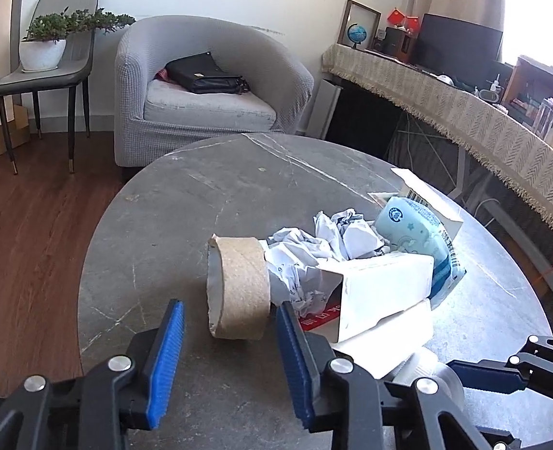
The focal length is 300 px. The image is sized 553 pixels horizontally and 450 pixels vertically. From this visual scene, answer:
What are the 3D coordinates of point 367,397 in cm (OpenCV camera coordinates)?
(2.5, 4.4, 6.5)

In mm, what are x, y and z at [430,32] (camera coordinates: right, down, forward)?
(952, -1106, 1287)

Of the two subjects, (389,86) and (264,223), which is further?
(389,86)

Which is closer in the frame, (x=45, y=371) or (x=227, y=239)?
(x=227, y=239)

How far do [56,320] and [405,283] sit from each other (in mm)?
766

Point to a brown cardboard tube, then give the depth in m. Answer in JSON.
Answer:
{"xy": [238, 288], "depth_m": 0.119}

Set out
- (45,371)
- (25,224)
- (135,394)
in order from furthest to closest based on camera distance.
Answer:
(25,224)
(45,371)
(135,394)

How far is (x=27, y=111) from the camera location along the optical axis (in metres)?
1.10

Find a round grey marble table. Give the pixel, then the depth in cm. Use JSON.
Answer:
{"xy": [185, 203], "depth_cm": 21.7}

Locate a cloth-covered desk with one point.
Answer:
[474,116]

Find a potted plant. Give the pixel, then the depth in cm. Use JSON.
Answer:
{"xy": [50, 44], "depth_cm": 75.3}

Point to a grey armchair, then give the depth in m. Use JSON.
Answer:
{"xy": [209, 112], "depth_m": 0.950}

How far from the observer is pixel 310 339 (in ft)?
0.31

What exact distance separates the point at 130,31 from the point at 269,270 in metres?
1.15

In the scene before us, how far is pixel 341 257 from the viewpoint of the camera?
0.17 metres

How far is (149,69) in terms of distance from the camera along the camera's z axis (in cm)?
89.9

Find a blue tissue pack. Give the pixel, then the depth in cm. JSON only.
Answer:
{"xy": [421, 232], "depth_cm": 18.3}

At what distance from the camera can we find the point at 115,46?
111.3 cm

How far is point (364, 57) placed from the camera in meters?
1.27

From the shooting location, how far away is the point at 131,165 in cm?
98.0

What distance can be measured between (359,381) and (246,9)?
1.66m

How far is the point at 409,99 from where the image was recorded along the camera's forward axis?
1.06 meters

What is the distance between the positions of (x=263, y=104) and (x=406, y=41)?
1094mm
